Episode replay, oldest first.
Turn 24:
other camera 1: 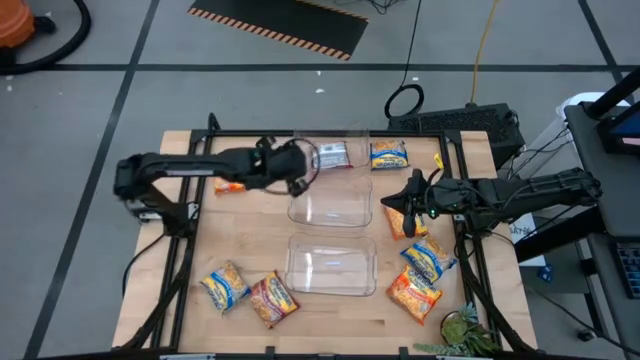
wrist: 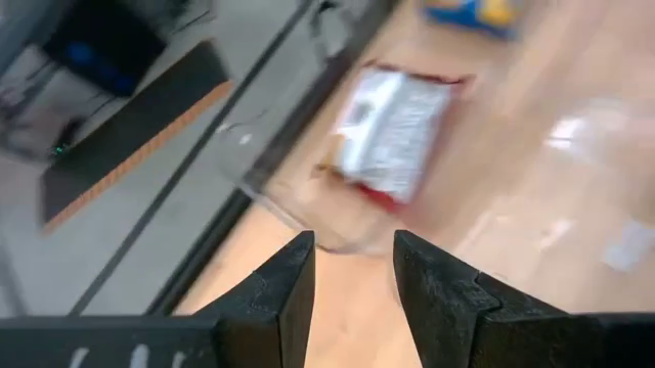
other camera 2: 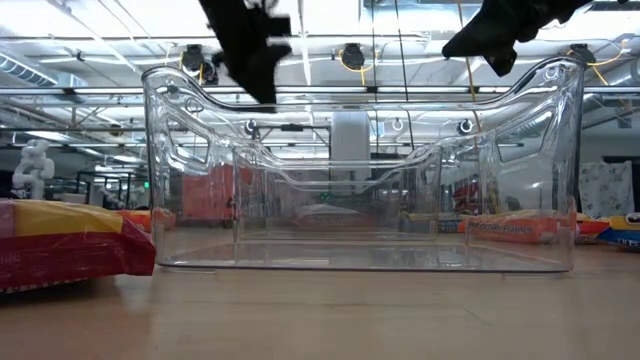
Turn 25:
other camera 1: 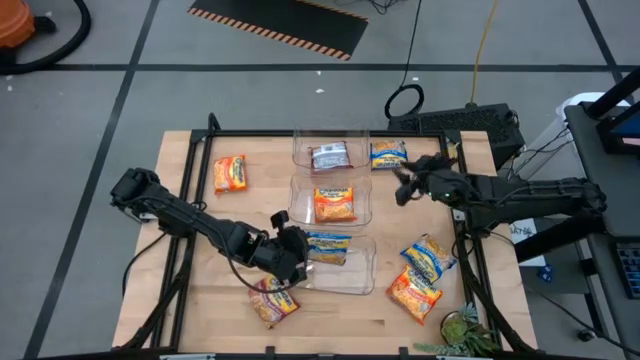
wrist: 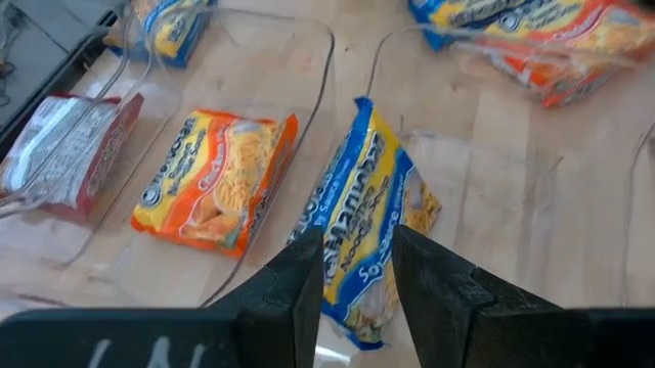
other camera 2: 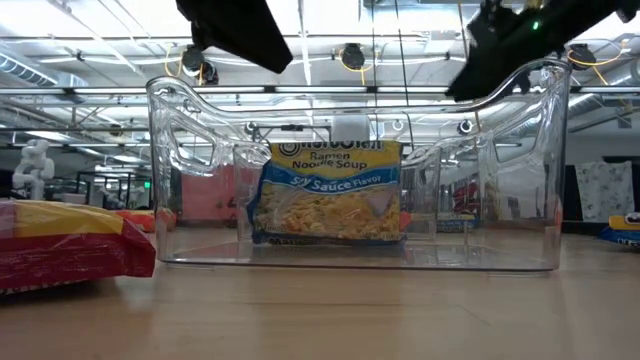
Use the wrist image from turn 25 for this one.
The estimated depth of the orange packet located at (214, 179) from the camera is 11 inches.
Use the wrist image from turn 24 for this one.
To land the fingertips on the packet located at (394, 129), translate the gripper 2 inches to the right, 0 inches up and 8 inches forward.
